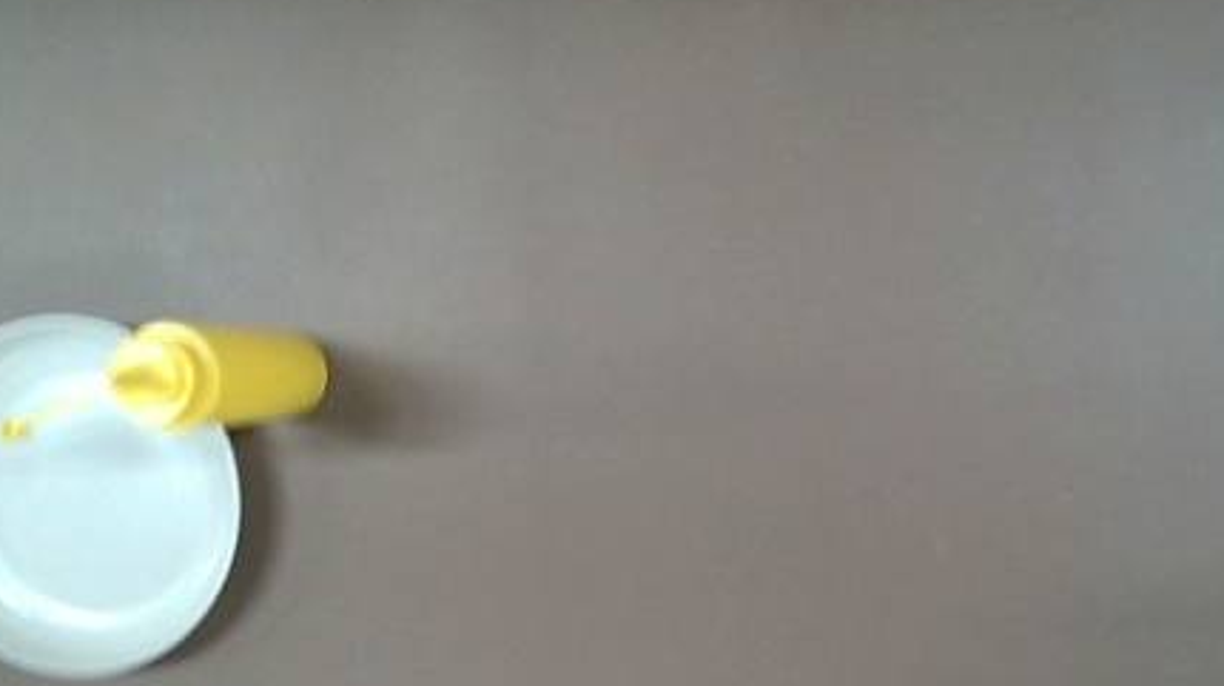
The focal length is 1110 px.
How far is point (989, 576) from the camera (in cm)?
59.8
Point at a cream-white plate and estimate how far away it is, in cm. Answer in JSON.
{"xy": [78, 542], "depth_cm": 62.8}
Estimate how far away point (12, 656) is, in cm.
61.8
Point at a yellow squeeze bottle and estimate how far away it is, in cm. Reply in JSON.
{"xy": [180, 374], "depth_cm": 46.7}
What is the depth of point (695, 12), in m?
0.583
